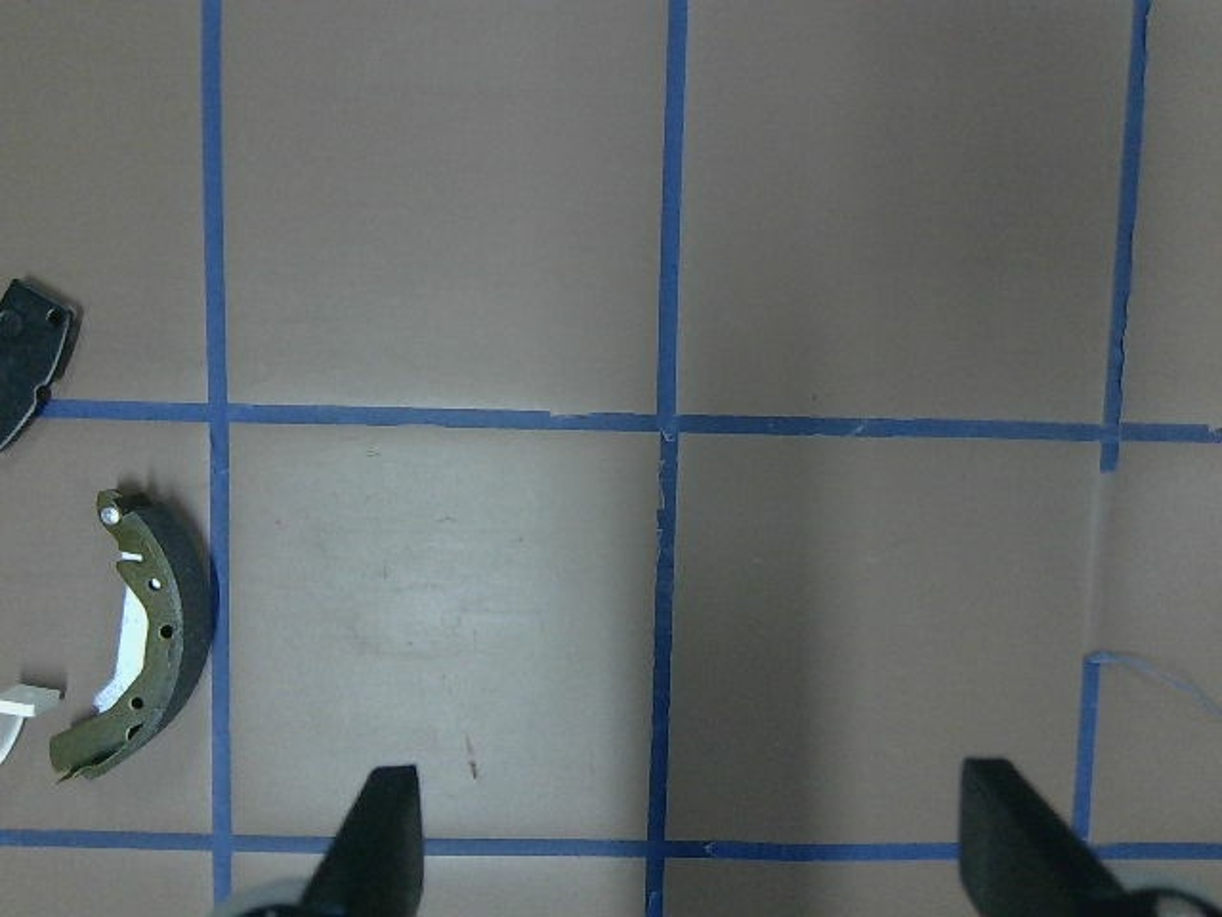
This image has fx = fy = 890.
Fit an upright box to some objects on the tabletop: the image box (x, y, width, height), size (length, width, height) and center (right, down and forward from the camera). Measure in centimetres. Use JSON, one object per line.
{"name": "curved brake shoe", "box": [50, 491, 164, 288], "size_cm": [15.4, 6.7, 2.6], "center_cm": [-24.8, 9.8, 47.0]}

